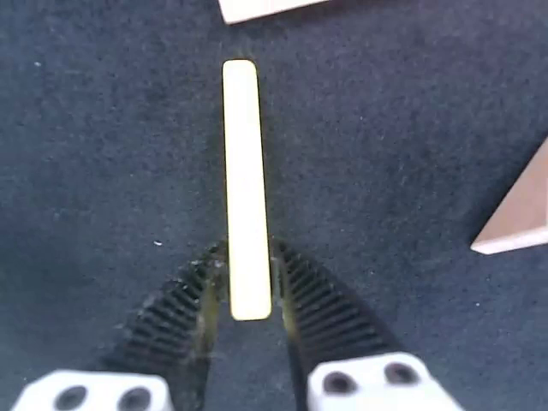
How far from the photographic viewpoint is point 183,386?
0.263ft

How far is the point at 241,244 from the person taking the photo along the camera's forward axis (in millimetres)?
113

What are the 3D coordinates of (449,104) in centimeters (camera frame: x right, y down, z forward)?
(5.5, -2.9, 12.0)

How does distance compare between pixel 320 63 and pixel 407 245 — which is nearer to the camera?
pixel 320 63

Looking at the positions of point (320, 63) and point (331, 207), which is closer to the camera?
point (320, 63)

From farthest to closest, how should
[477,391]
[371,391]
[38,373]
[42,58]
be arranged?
[477,391] > [38,373] > [42,58] > [371,391]

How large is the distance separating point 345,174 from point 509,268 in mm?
84

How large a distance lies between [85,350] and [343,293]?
0.112m

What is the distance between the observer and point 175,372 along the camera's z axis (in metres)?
0.080

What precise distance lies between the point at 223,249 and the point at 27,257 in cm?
6.8

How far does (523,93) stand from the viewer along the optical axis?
120mm

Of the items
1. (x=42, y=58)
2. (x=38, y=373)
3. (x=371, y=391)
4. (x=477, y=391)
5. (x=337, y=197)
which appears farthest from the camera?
(x=477, y=391)

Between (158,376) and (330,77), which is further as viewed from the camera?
(330,77)

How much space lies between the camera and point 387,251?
0.145 meters

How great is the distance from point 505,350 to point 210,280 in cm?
15.4

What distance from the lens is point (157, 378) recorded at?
3.00 inches

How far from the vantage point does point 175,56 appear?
0.348ft

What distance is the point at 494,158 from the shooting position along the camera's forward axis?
0.131 m

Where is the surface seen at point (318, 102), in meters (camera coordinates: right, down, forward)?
(0.015, -0.029, 0.115)

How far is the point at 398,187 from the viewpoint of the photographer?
0.434 ft

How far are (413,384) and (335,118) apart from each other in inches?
2.92

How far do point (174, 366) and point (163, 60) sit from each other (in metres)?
0.078

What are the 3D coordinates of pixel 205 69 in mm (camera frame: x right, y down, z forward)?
(-18, -36, 108)
